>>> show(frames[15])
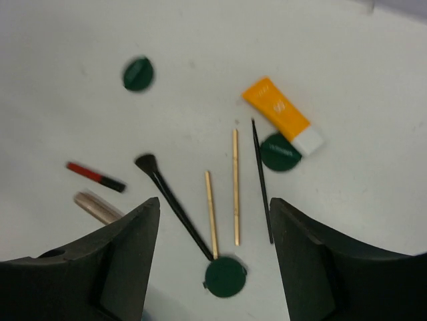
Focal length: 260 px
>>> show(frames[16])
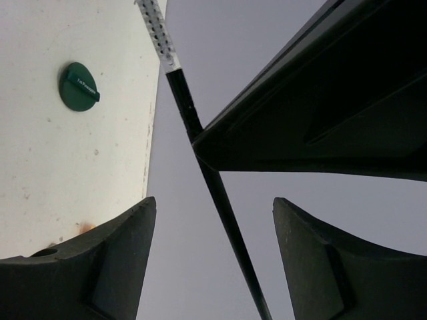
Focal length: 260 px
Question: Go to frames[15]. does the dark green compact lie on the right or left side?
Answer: right

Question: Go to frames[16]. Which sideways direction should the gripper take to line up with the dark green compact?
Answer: left

